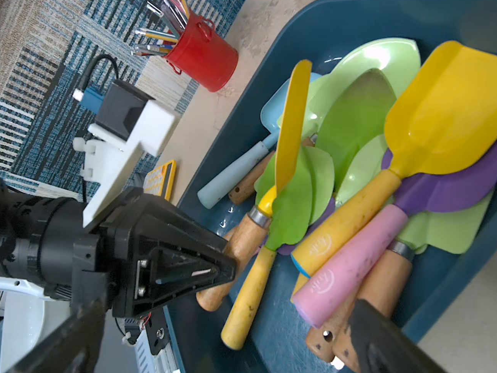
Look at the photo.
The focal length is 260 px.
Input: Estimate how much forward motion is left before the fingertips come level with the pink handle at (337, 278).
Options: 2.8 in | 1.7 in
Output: 2.8 in
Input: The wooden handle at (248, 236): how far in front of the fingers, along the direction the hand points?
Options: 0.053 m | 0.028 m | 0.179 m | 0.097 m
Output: 0.097 m
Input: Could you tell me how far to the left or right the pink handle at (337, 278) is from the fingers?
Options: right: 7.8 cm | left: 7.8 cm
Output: right: 7.8 cm
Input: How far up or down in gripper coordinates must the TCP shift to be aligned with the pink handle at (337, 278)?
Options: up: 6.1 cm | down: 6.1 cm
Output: down: 6.1 cm
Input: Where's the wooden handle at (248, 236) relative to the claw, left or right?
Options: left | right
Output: right
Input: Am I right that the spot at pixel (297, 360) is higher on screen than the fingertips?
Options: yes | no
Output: no
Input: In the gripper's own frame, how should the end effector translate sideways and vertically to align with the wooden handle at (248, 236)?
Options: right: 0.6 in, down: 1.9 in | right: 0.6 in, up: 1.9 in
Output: right: 0.6 in, down: 1.9 in
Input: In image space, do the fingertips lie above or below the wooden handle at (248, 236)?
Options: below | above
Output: below
